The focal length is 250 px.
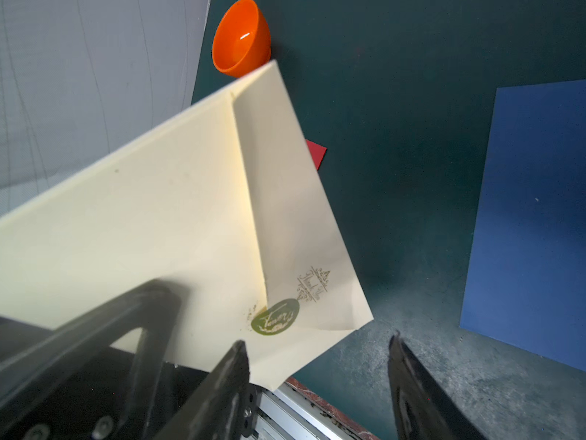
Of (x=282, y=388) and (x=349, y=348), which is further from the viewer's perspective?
(x=282, y=388)

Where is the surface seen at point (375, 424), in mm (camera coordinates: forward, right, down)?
(261, 90, 204)

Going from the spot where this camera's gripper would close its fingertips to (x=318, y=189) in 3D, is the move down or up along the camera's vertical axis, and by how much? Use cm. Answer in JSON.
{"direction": "up", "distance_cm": 6.2}

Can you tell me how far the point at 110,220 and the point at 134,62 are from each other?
570mm

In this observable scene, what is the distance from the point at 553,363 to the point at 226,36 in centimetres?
57.1

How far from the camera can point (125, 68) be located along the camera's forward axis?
502 millimetres

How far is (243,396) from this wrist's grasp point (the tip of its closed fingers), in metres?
0.032

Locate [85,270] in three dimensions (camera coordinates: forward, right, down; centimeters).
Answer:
(9.4, -7.3, 1.7)

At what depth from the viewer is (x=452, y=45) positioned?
0.252 metres

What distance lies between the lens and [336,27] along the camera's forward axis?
350mm

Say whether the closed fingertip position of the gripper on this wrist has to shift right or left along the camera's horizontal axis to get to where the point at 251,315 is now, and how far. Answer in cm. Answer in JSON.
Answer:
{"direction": "left", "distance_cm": 3.0}

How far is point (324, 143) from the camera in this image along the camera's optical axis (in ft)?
1.113

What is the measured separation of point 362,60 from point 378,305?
29.2 cm

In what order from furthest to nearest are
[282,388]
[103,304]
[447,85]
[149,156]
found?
1. [282,388]
2. [447,85]
3. [103,304]
4. [149,156]

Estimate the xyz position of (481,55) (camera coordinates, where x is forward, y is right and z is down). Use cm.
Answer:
(23.4, 19.4, -15.7)

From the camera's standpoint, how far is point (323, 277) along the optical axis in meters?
0.147

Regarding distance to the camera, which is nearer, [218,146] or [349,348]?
[218,146]

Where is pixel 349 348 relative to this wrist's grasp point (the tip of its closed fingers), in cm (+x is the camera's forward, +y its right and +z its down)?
(19.2, 5.9, 9.2)

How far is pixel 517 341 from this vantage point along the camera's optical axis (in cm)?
19.6

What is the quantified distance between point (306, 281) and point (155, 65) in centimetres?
59.3

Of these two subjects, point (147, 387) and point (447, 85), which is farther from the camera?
point (447, 85)

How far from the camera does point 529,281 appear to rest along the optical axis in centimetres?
19.4

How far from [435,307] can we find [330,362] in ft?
0.458

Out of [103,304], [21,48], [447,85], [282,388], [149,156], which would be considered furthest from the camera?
[21,48]

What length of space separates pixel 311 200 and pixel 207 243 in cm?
4.7

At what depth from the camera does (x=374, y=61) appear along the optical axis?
12.07 inches

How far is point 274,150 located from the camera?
0.300 ft
